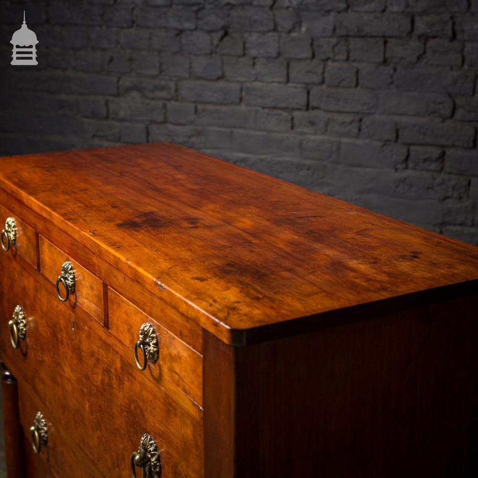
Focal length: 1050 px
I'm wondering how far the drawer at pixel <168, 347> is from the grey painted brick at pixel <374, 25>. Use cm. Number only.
173
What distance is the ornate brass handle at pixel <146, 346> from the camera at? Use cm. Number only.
182
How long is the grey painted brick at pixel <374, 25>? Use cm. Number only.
23
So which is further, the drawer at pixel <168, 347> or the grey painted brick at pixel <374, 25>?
grey painted brick
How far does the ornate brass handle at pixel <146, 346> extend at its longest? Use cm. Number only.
8
